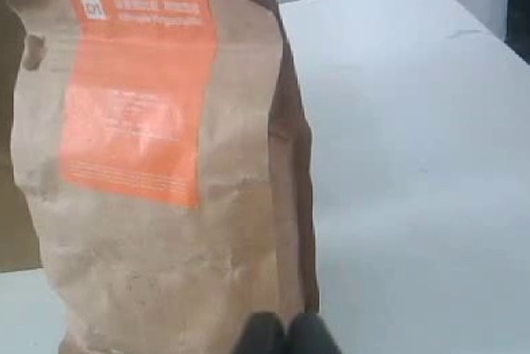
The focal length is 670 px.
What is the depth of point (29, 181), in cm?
30.8
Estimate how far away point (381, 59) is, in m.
0.584
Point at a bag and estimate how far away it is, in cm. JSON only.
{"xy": [162, 140], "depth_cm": 26.6}
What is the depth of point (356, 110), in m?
0.519
